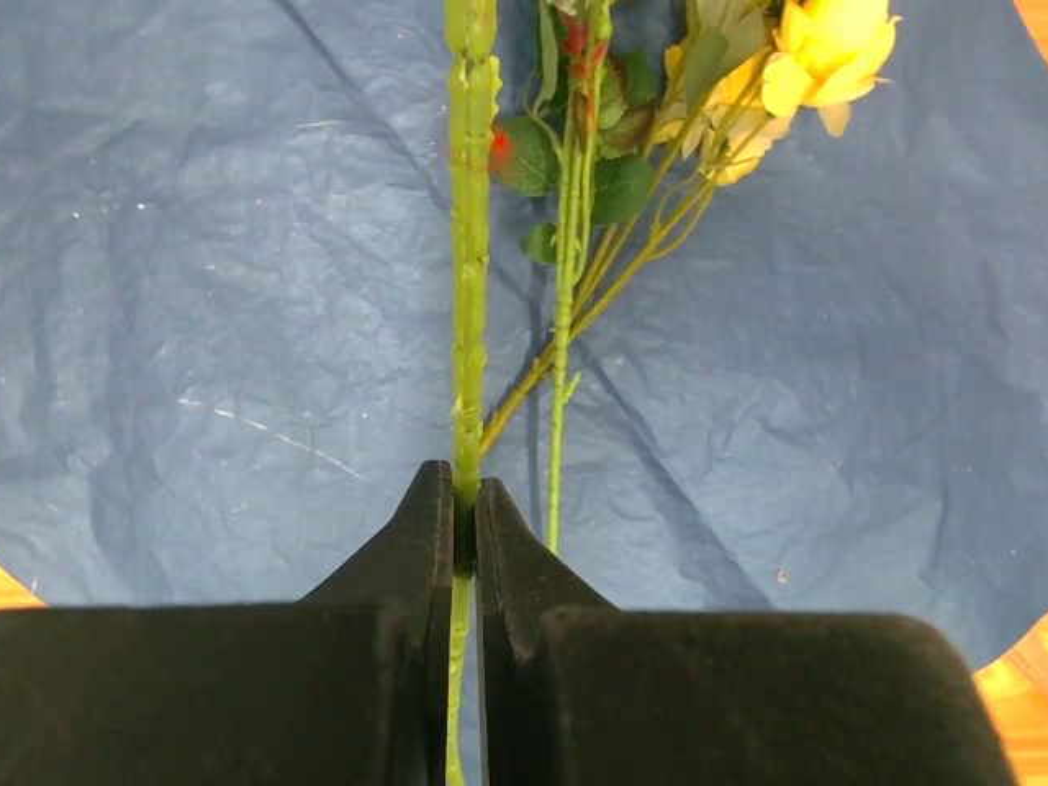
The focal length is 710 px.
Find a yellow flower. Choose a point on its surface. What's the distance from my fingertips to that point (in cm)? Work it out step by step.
Where the fingertips would meet: at (472, 488), depth ≈ 14.9 cm
Yellow flower: at (837, 33), depth ≈ 26.4 cm
Ahead = object depth − fingertip depth = 26.4 − 14.9 = 11.5 cm
Right of the fingertips ≈ 13.7 cm
Down from the fingertips ≈ -15.7 cm
Distance = √(ahead² + right² + down²) = √(11.5² + 13.7² + (-15.7)²) = 23.8 cm
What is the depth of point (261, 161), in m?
0.307
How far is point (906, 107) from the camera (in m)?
0.333
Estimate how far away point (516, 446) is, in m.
0.344
